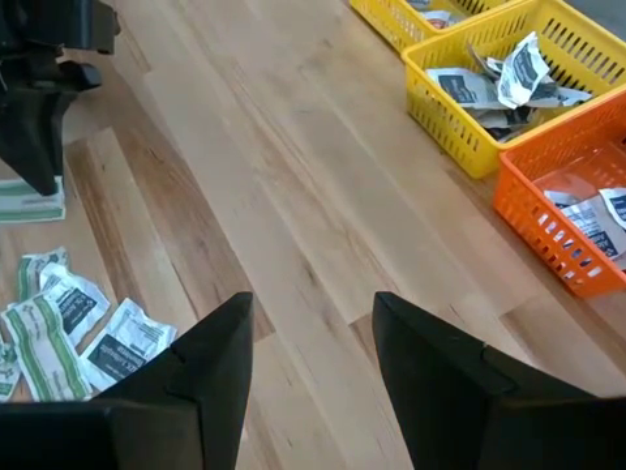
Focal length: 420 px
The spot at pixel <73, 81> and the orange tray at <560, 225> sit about 37.2 centimetres from each other.
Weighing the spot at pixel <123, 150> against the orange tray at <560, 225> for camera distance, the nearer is the orange tray at <560, 225>.
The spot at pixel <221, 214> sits 32.0 centimetres from the camera.
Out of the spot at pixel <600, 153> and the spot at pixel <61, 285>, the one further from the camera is the spot at pixel <600, 153>.
